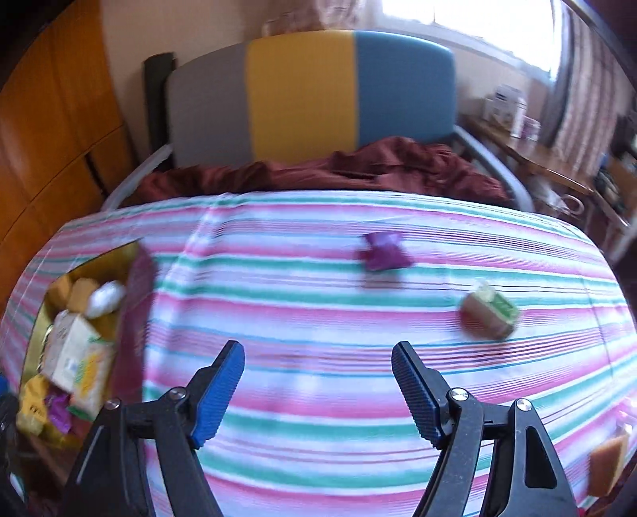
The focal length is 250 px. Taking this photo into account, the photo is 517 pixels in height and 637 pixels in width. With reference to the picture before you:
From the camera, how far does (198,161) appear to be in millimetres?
828

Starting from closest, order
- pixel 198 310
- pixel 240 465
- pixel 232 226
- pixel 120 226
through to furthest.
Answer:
1. pixel 240 465
2. pixel 198 310
3. pixel 232 226
4. pixel 120 226

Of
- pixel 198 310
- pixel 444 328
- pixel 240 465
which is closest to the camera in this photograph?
pixel 240 465

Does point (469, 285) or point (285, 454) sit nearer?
point (285, 454)

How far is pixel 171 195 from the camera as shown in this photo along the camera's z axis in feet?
1.554

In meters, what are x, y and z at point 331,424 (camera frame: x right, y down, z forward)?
(0.012, 0.121, 0.176)

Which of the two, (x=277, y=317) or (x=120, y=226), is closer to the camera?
(x=277, y=317)

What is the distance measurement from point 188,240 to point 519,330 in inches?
18.19

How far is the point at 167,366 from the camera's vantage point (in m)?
0.210

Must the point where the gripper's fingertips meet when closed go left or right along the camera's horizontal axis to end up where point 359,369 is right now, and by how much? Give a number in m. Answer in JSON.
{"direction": "right", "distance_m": 0.037}

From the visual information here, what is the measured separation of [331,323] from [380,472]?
148 millimetres

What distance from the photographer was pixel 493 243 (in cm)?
29.9

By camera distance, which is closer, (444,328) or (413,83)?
(444,328)

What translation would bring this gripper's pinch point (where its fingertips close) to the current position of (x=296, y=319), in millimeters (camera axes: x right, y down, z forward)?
(-22, 5, 112)

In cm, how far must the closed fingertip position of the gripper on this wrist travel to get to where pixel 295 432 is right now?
10.2

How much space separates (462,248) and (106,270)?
528 mm

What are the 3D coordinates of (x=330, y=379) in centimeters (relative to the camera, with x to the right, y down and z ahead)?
(1.2, 8.9, 20.2)

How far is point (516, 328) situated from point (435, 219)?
198 millimetres

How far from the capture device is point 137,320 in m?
0.212

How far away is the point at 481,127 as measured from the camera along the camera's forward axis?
702 millimetres

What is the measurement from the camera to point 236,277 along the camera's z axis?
0.277 m

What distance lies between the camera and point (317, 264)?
11.26 inches

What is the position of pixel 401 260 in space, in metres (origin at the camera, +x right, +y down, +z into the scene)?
(0.094, -0.020, 0.260)

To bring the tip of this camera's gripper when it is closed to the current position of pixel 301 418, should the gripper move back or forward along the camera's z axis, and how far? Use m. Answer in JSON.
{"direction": "forward", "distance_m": 0.051}

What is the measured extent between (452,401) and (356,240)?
0.259m

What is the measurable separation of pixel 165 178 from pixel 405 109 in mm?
771

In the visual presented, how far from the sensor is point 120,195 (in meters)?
0.564
